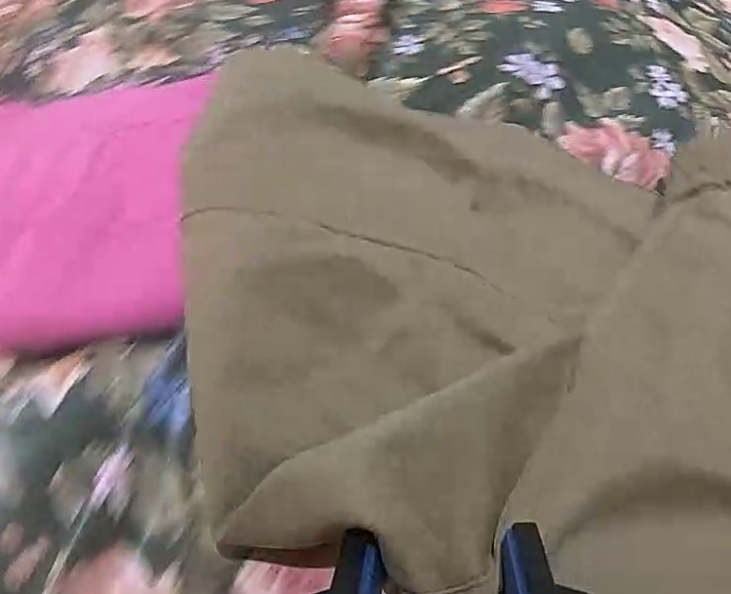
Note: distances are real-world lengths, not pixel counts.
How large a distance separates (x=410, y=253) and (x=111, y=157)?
157 millimetres

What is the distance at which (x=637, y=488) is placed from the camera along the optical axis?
11.4 cm

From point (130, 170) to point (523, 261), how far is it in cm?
16.7

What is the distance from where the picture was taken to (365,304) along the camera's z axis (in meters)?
0.146

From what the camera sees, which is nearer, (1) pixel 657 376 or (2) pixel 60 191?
(1) pixel 657 376

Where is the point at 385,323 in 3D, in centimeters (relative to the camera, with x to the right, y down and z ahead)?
(0.5, 0.6, 14.4)

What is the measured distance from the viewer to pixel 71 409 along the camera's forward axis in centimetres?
16.2

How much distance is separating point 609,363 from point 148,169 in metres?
0.193

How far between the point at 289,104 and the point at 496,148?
6.8 cm

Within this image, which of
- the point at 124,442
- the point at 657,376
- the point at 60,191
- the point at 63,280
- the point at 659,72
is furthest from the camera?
the point at 659,72

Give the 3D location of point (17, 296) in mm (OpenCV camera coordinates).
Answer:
(-127, -5, 191)

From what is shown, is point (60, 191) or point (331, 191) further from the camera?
point (60, 191)

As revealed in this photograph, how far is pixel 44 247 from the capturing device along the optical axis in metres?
0.206

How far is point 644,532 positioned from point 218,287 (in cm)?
11.5

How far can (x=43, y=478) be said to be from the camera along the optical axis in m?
0.149

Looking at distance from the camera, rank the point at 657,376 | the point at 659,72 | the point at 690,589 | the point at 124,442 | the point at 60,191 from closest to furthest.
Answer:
1. the point at 690,589
2. the point at 657,376
3. the point at 124,442
4. the point at 60,191
5. the point at 659,72

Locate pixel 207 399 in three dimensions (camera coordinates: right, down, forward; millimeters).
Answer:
(-37, 23, 134)

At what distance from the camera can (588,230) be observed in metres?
0.167

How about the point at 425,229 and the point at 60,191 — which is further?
the point at 60,191

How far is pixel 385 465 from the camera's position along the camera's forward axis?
11.4 centimetres

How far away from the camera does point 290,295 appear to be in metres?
0.145

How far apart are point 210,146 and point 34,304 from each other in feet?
0.285

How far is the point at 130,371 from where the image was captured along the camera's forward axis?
0.577 feet
